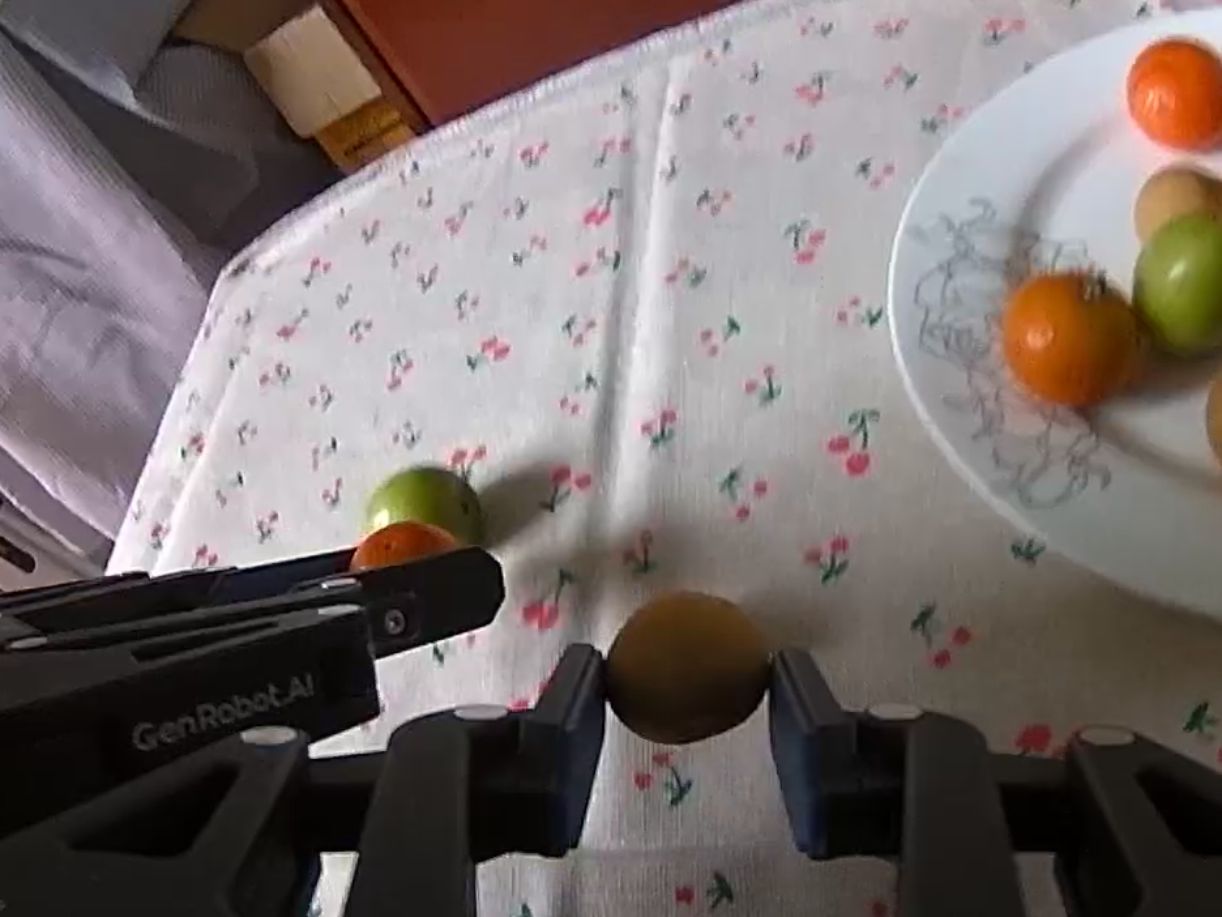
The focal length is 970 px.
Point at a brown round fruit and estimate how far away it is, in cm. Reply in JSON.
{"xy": [691, 668], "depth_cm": 13.7}
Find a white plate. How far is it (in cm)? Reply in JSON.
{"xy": [1022, 243], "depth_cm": 23.8}
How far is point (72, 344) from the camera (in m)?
0.57
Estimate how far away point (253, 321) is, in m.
0.42
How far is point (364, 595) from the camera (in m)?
0.15
